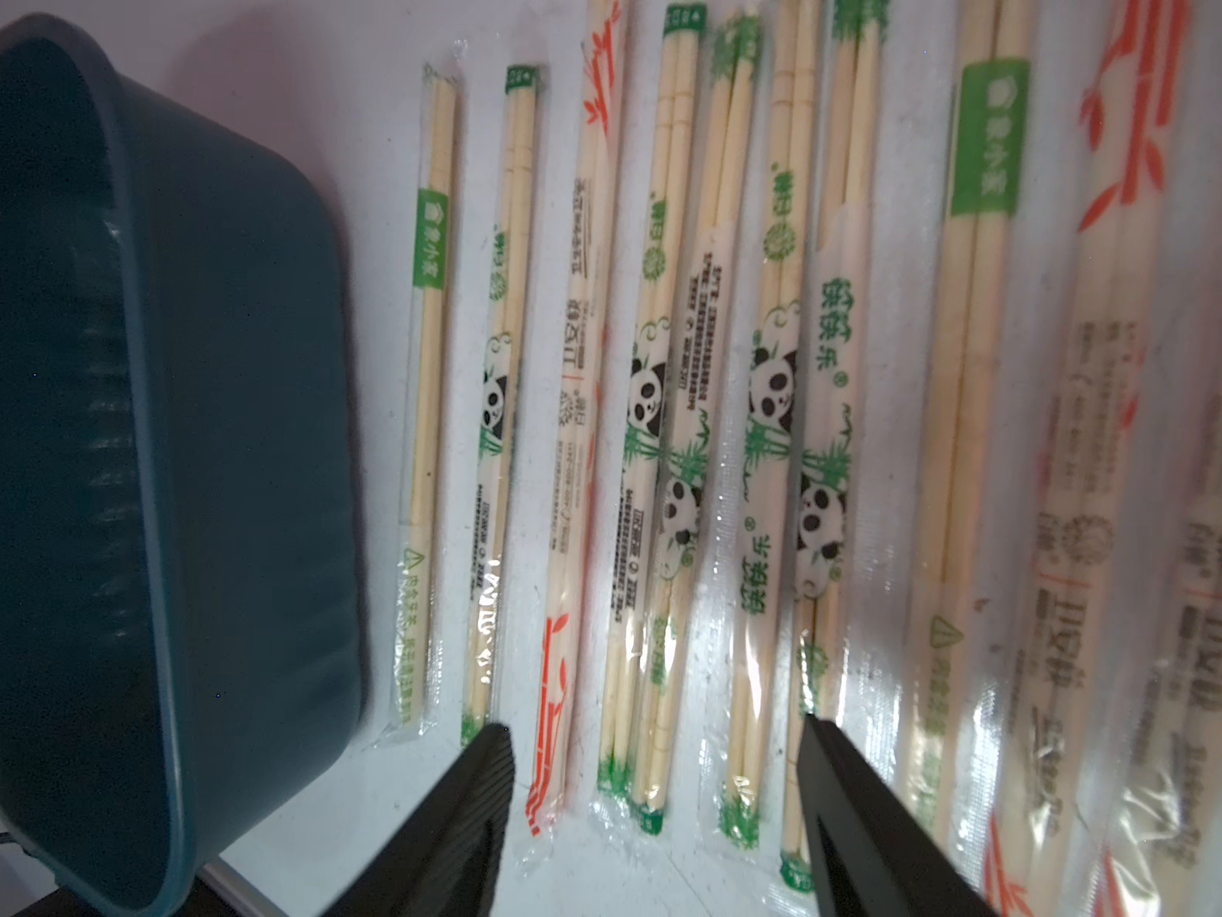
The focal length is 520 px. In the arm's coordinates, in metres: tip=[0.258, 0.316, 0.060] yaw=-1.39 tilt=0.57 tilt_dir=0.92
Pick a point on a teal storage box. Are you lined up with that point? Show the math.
Teal storage box: pixel (160, 628)
Going straight down, the gripper lands at: (736, 657)
Gap right in the image ≈ -0.137 m
Gap up in the image ≈ 0.007 m
Image right, in the arm's axes = (cos(yaw), sin(yaw)) = (cos(-1.39), sin(-1.39)) = (0.180, -0.984)
Image up, in the arm's axes = (-sin(yaw), cos(yaw)) = (0.984, 0.180)
Move = gap right × image right + gap up × image up = -0.137 × (0.180, -0.984) + 0.007 × (0.984, 0.180) = (-0.018, 0.136) m
New position = tip + move = (0.258, 0.316) + (-0.018, 0.136) = (0.240, 0.452) m
Distance to move = √((-0.018)² + 0.136²) = 0.137 m
Lined up (within 0.02 m)? 0.137 ≥ 0.02, so no
